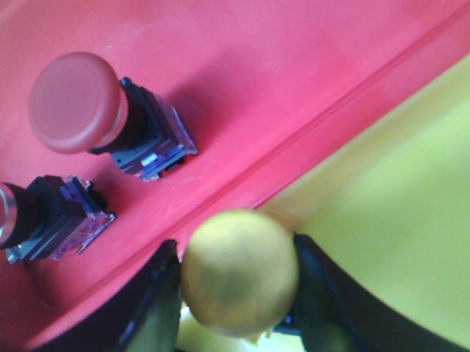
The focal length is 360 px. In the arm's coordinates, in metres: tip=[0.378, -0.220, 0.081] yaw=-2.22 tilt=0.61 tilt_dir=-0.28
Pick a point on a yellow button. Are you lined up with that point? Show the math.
Yellow button: at (239, 271)
Where the gripper would land, going straight down: (242, 266)
Offset right in the picture ≈ 0.004 m
Offset up in the picture ≈ 0.000 m
Picture right, in the arm's axes = (cos(yaw), sin(yaw)) = (cos(-2.22), sin(-2.22)) = (-0.605, -0.797)
Picture up, in the arm's axes = (-sin(yaw), cos(yaw)) = (0.797, -0.605)
Move = offset right * picture right + offset up * picture up = 0.004 * (-0.605, -0.797) + 0.000 * (0.797, -0.605) = (-0.002, -0.003) m
New position = tip + move = (0.378, -0.220) + (-0.002, -0.003) = (0.376, -0.223) m
Length of the move = sqrt((-0.002)^2 + (-0.003)^2) = 0.004 m
Lined up (within 0.02 m)? 0.004 < 0.02, so yes
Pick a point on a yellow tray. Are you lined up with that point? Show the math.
Yellow tray: at (397, 204)
Where the gripper would land, going straight down: (242, 266)
Offset right in the picture ≈ 0.059 m
Offset up in the picture ≈ 0.023 m
Picture right, in the arm's axes = (cos(yaw), sin(yaw)) = (cos(-2.22), sin(-2.22)) = (-0.605, -0.797)
Picture up, in the arm's axes = (-sin(yaw), cos(yaw)) = (0.797, -0.605)
Move = offset right * picture right + offset up * picture up = 0.059 * (-0.605, -0.797) + 0.023 * (0.797, -0.605) = (-0.017, -0.061) m
New position = tip + move = (0.378, -0.220) + (-0.017, -0.061) = (0.361, -0.281) m
Length of the move = sqrt((-0.017)^2 + (-0.061)^2) = 0.063 m
Lined up (within 0.02 m)? 0.063 >= 0.02, so no
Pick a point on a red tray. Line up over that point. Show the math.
Red tray: at (220, 73)
Where the gripper would land, going straight down: (242, 266)
Offset right in the picture ≈ -0.024 m
Offset up in the picture ≈ 0.100 m
Picture right, in the arm's axes = (cos(yaw), sin(yaw)) = (cos(-2.22), sin(-2.22)) = (-0.605, -0.797)
Picture up, in the arm's axes = (-sin(yaw), cos(yaw)) = (0.797, -0.605)
Move = offset right * picture right + offset up * picture up = -0.024 * (-0.605, -0.797) + 0.100 * (0.797, -0.605) = (0.094, -0.041) m
New position = tip + move = (0.378, -0.220) + (0.094, -0.041) = (0.472, -0.261) m
Length of the move = sqrt(0.094^2 + (-0.041)^2) = 0.103 m
Lined up before moving (within 0.02 m)? 0.103 >= 0.02, so no
